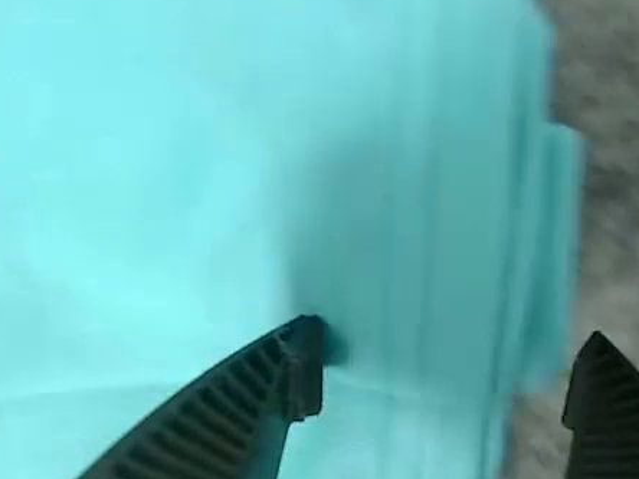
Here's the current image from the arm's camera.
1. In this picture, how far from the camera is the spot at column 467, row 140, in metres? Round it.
Approx. 0.12m.
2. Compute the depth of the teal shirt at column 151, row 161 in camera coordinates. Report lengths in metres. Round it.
Approx. 0.13m.
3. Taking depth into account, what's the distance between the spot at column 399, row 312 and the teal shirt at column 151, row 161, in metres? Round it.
Approx. 0.06m.
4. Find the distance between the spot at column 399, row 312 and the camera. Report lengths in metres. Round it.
Approx. 0.13m.
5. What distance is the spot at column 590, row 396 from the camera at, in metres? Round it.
Approx. 0.10m.
